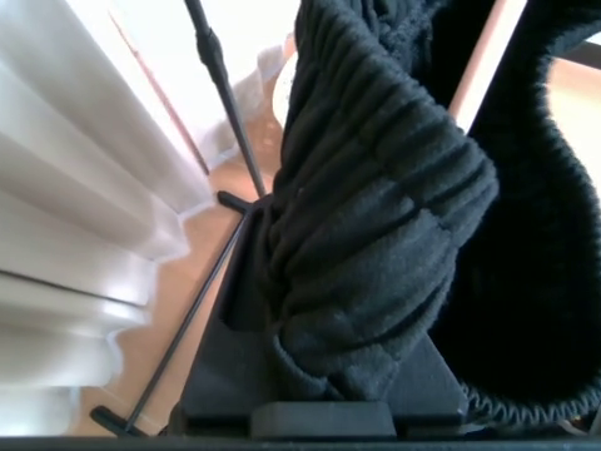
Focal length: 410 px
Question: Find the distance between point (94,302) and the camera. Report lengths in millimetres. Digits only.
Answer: 994

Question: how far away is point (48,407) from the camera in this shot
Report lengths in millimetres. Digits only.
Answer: 1058

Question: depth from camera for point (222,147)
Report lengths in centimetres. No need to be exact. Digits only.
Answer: 145

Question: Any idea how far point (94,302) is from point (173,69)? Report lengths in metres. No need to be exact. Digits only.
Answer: 0.63

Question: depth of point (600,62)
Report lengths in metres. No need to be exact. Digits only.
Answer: 1.44

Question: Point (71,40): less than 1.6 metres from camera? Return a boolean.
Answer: True

